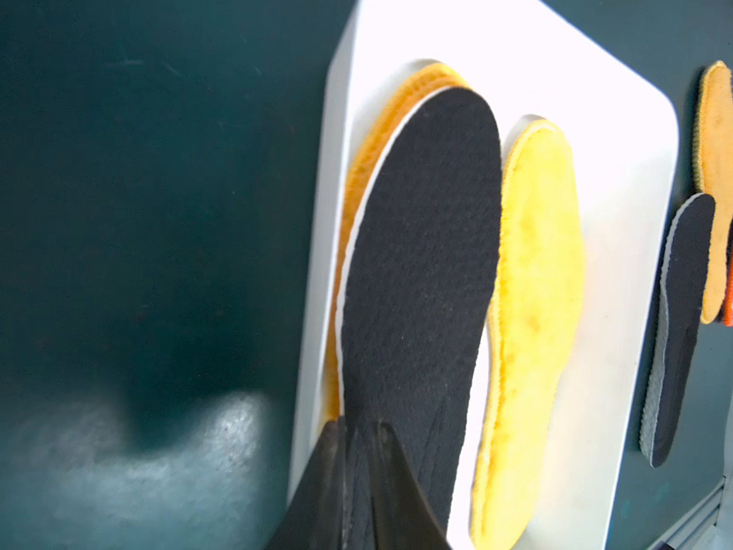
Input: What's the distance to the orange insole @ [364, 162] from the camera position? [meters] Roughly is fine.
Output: Somewhere near 0.11 m.
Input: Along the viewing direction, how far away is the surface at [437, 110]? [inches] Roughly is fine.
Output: Its depth is about 4 in.
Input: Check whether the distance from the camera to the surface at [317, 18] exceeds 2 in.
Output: yep
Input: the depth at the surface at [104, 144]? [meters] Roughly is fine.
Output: Approximately 0.08 m.
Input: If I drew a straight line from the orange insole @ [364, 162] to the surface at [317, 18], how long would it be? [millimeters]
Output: approx 49 mm
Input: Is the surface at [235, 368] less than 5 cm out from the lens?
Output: nope
